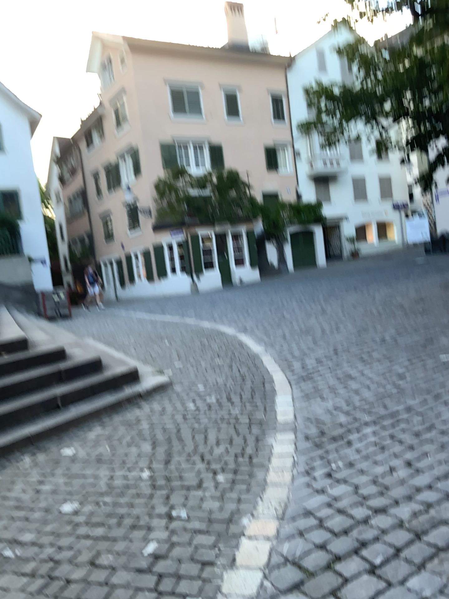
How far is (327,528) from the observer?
7.52 feet

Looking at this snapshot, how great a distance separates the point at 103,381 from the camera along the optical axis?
16.2ft

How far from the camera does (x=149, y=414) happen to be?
4.25 m

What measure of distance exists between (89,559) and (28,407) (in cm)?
224

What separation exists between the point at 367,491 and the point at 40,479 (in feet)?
6.53

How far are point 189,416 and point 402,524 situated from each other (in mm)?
2139

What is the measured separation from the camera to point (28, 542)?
243 centimetres

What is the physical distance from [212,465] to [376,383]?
2000 mm

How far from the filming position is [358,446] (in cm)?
314

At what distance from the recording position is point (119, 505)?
8.88ft

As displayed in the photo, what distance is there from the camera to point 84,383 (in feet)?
15.9

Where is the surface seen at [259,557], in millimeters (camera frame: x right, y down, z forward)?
(154, 1127, 2137)

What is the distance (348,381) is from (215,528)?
2577 mm

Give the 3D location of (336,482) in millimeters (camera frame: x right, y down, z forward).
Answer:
(617, 1029, 2725)

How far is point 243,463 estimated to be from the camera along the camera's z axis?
3.11 metres

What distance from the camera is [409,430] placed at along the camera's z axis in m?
3.30

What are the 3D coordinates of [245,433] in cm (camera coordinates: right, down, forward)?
(16, 101, 363)
